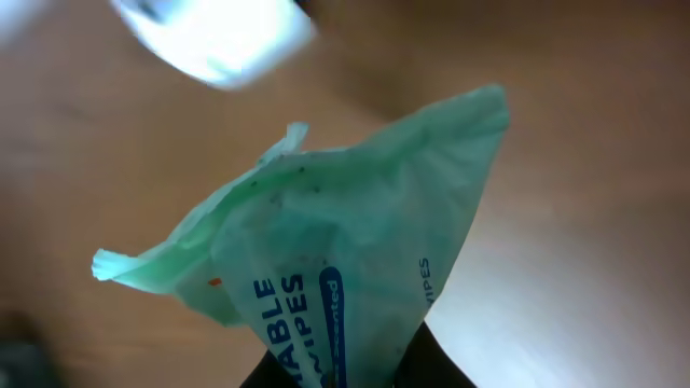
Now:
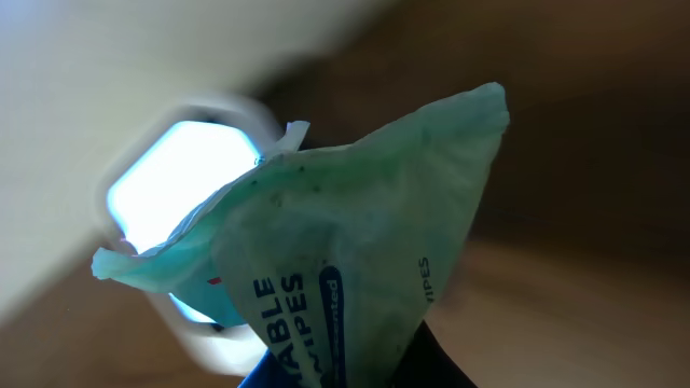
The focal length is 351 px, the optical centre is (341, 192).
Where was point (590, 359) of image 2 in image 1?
[430, 86]
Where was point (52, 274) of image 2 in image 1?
[25, 43]
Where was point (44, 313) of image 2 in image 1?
[24, 79]
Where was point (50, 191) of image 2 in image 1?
out of view
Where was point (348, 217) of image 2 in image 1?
moved
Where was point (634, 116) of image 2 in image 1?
out of view
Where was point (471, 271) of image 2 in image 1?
[370, 31]
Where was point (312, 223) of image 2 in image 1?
moved
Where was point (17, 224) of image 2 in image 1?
out of view
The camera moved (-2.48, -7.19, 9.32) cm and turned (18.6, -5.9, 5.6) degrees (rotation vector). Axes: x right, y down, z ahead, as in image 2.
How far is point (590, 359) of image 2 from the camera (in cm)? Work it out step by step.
Same point in image 1: (430, 86)
Lens distortion: small
Corrected for the turn = (430, 86) rotated by (-18.6, 5.9, -5.6) degrees = (459, 192)
Disparity in y = 192 − 359 = -167 px
Pixels from centre = 192 − 192 = 0 px
Depth = (focal length × move down − pixels from centre × move ahead) ÷ disparity = (351 × (-7.19) − 0 × 9.32) ÷ (-167) = (-2523.69 − 0) ÷ (-167) = -2523.69 ÷ (-167) = 15.1 cm
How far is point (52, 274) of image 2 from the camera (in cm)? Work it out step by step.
Same point in image 1: (25, 43)
Lens distortion: small
Corrected for the turn = (25, 43) rotated by (-18.6, 5.9, -5.6) degrees = (96, 196)
Disparity in y = 196 − 274 = -78 px
Pixels from centre = 196 − 192 = 4 px
Depth = (focal length × move down − pixels from centre × move ahead) ÷ disparity = (351 × (-7.19) − 4 × 9.32) ÷ (-78) = (-2523.69 − 37.28) ÷ (-78) = -2560.97 ÷ (-78) = 32.8 cm
